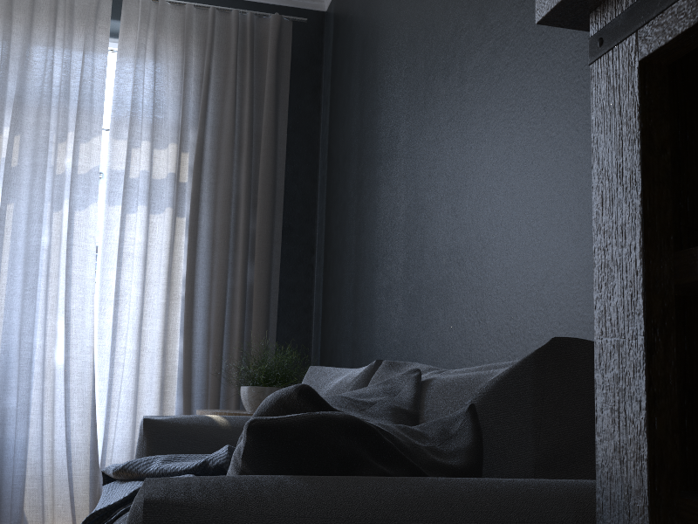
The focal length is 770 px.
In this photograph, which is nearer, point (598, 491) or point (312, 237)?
point (598, 491)

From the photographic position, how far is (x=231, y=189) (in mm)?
4095

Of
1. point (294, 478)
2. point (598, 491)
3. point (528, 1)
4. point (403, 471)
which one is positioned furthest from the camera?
point (528, 1)

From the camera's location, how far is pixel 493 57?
220 cm

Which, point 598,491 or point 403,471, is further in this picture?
point 403,471

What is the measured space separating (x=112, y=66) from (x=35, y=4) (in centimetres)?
57

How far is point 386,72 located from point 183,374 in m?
1.80

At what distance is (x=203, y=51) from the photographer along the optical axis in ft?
13.9

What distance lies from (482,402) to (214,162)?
3143 millimetres

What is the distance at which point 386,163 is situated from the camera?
315 cm

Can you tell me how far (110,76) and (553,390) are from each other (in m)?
3.89

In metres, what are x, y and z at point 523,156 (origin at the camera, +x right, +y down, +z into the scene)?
(0.44, -0.26, 1.97)

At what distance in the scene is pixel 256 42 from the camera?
170 inches

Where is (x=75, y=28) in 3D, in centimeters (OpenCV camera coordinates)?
(-146, -124, 408)

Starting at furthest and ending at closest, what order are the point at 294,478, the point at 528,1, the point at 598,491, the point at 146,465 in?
the point at 146,465
the point at 528,1
the point at 294,478
the point at 598,491

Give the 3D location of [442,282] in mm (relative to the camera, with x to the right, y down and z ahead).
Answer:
(294, 65, 2447)

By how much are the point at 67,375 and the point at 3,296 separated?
504 mm

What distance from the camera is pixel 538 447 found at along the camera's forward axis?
1192 millimetres

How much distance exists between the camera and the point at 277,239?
164 inches

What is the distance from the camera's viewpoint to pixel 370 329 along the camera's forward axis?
10.5 ft

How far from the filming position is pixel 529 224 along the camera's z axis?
1.92 m

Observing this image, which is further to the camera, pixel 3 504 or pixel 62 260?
pixel 62 260

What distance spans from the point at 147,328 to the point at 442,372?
8.12 feet
